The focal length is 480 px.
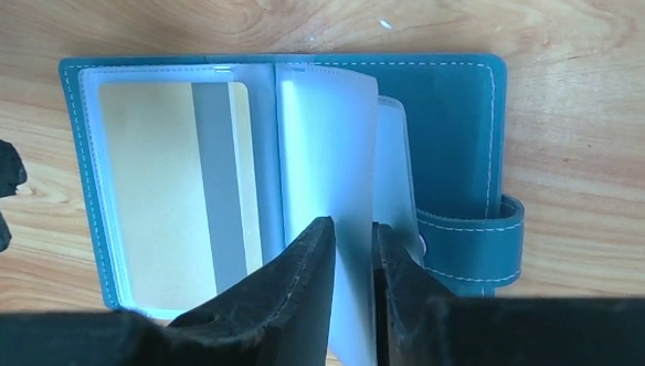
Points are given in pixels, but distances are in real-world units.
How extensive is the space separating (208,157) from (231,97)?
23mm

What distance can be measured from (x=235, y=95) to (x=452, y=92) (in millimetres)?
69

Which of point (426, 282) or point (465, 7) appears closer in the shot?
point (426, 282)

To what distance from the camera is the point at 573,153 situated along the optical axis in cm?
14.3

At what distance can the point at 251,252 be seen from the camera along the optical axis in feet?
0.562

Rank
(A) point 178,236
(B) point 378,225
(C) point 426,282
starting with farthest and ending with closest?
(A) point 178,236 > (B) point 378,225 > (C) point 426,282

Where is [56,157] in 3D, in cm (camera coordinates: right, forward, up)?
(-10.6, 20.0, 1.0)

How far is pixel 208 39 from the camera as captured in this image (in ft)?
0.549

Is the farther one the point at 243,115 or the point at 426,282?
the point at 243,115

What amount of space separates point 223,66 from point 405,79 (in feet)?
0.193

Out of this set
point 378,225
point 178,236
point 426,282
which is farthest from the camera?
point 178,236

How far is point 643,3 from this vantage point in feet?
0.414

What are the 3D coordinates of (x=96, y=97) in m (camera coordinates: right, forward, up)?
(-0.077, 0.170, 0.029)

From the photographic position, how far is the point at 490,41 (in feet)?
0.463

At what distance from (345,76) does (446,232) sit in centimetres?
5.2

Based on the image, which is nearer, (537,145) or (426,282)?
(426,282)

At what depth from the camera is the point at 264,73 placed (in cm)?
15.3

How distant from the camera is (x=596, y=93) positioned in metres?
0.137

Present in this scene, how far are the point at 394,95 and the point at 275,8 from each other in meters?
0.050

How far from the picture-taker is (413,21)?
5.75 inches

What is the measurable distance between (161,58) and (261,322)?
0.127 metres

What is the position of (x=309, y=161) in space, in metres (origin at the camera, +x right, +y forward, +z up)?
(-0.004, 0.148, 0.007)

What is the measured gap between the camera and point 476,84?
13.9 centimetres
